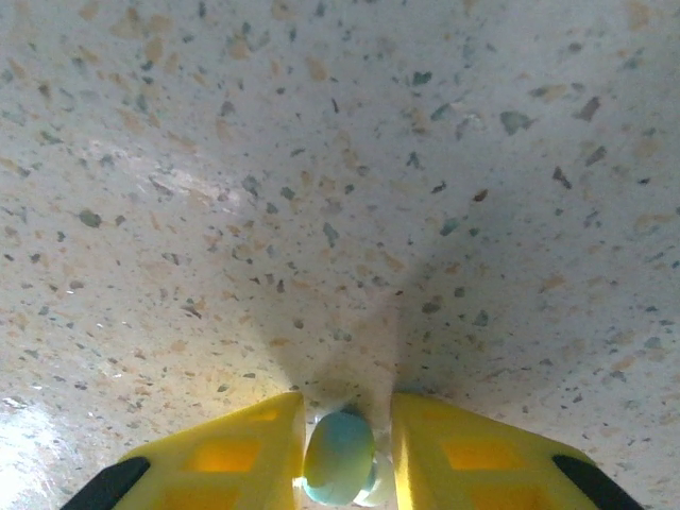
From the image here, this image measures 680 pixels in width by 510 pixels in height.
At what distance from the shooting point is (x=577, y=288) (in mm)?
72

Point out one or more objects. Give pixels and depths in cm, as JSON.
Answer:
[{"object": "earbud", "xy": [338, 462], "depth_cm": 8.3}]

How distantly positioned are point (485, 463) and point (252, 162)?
0.209 feet

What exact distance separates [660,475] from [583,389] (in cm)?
3.8

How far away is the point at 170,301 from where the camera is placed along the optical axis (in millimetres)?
81

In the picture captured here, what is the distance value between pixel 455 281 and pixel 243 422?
4.6cm

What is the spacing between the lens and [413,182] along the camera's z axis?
0.064 metres

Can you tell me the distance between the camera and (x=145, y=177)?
0.067m

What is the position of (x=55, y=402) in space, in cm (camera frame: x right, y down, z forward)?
(-6.9, 3.5, 10.0)

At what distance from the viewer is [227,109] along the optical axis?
0.061 metres

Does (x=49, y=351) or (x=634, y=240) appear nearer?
(x=634, y=240)

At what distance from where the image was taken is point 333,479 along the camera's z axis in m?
0.082

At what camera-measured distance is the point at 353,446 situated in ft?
0.277

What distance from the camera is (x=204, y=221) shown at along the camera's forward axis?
7.1cm

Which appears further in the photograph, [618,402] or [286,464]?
[618,402]

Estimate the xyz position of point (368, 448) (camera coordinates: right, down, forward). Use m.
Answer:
(0.006, 0.040, 0.087)
